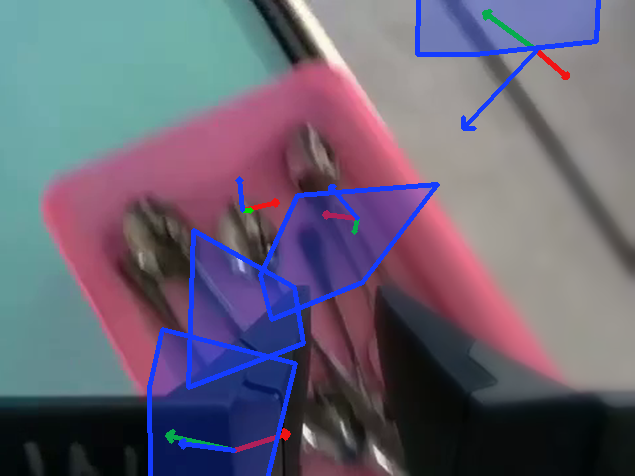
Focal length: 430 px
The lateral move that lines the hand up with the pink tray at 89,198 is 13.2 cm to the left.
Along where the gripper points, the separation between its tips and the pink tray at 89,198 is 12.7 cm.
